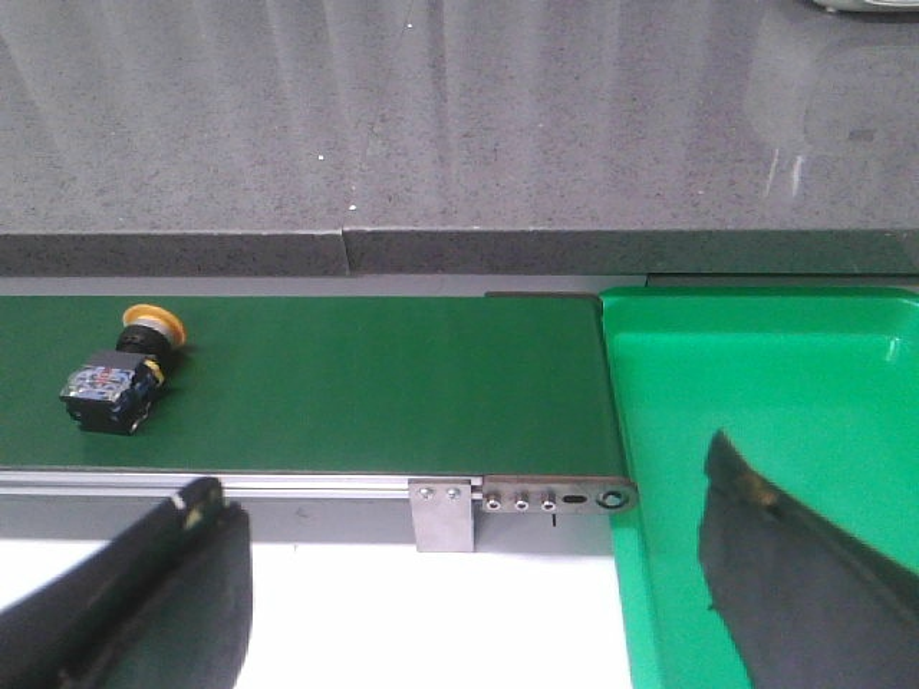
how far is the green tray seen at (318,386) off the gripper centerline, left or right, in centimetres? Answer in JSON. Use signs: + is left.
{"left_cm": 8.7}
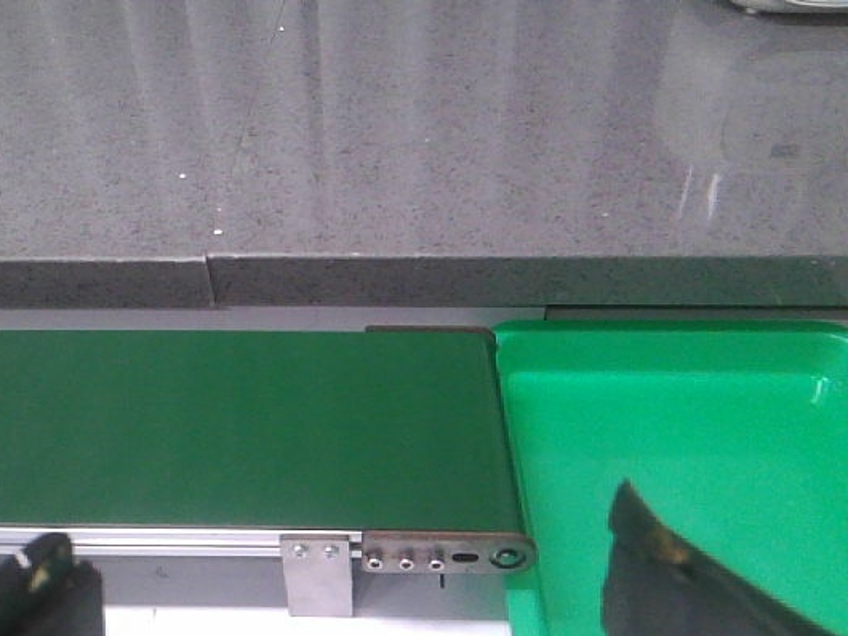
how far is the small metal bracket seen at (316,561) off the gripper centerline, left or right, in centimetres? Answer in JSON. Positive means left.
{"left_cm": 1.2}
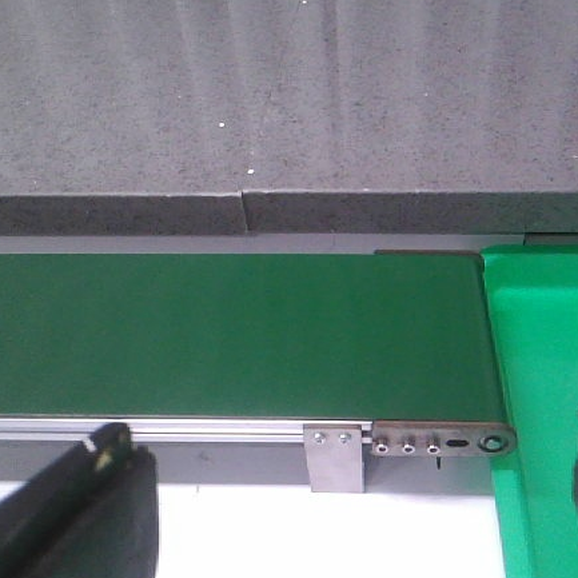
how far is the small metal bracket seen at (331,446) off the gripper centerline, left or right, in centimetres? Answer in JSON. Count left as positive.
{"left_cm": 1.3}
